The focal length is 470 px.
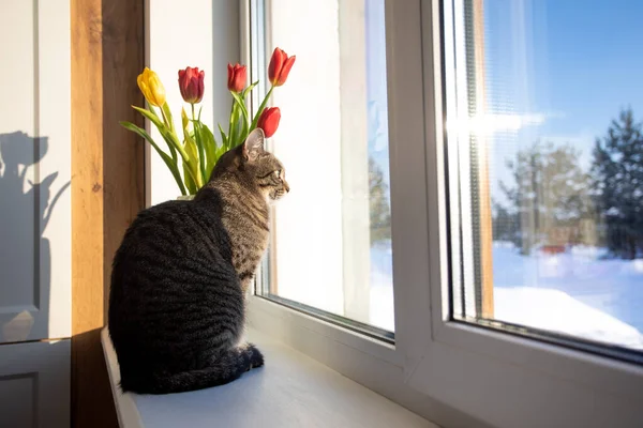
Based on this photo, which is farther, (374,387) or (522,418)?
(374,387)

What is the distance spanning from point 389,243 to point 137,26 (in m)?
1.25

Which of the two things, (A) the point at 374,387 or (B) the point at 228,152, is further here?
(B) the point at 228,152

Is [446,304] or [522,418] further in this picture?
[446,304]

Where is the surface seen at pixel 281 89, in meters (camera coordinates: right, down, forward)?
(-0.12, -0.37, 1.41)

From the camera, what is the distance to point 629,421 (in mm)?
342

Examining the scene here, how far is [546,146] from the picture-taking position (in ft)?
1.47

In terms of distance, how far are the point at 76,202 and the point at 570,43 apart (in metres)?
1.43

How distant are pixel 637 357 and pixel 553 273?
0.10 metres

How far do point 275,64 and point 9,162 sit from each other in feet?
2.91

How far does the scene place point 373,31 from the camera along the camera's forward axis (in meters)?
0.95

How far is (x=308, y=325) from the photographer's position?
0.95 m

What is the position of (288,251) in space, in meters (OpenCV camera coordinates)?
(-0.09, 0.11, 1.34)

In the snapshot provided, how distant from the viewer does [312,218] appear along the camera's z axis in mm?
1263

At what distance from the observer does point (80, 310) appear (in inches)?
57.2

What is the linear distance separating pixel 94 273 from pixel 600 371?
1441 mm

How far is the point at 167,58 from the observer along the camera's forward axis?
1.50 meters

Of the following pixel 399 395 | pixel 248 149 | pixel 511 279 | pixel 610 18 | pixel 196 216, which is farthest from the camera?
pixel 248 149

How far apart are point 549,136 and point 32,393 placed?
59.9 inches

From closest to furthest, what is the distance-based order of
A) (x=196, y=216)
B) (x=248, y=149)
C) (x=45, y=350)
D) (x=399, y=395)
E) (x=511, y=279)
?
(x=511, y=279) < (x=399, y=395) < (x=196, y=216) < (x=248, y=149) < (x=45, y=350)

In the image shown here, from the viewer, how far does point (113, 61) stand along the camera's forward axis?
5.02 feet

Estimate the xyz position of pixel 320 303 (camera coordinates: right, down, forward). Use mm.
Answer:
(-1, 205, 1084)

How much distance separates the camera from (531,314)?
48 cm
